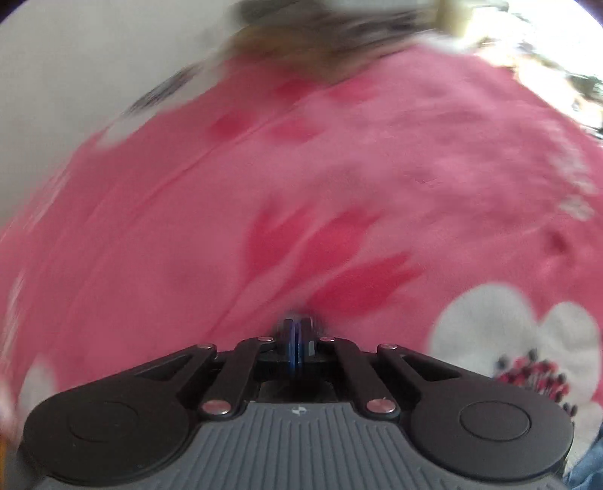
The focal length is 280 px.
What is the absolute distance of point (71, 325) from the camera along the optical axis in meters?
0.18

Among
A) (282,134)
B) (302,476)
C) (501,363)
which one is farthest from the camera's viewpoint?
(282,134)

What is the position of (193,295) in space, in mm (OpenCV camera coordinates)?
(-75, 27, 188)

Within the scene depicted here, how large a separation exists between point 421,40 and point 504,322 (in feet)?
1.50

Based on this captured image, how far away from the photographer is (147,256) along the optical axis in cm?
20.2

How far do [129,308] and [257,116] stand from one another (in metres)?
0.22

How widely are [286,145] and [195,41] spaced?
1034 mm

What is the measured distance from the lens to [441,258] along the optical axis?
0.19 m

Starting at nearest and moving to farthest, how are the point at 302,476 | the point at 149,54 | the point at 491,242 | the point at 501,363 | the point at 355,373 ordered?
the point at 302,476 < the point at 355,373 < the point at 501,363 < the point at 491,242 < the point at 149,54

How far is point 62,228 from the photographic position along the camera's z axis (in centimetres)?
22.7

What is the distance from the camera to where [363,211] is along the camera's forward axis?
0.682 ft

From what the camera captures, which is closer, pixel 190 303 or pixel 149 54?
pixel 190 303

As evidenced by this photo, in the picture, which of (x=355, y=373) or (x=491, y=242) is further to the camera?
(x=491, y=242)

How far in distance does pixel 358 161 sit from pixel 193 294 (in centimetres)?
17.3

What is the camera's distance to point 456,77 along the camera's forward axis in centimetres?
28.7

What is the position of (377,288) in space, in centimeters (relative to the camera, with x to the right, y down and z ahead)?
(5.2, 2.1, 18.3)

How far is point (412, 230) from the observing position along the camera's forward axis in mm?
198

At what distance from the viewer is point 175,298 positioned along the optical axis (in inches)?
7.38

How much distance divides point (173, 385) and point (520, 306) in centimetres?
23.0

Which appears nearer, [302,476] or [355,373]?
[302,476]

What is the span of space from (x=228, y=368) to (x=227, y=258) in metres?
0.13

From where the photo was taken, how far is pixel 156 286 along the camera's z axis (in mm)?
192

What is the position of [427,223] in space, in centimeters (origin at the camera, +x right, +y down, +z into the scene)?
(9.9, -2.6, 20.0)
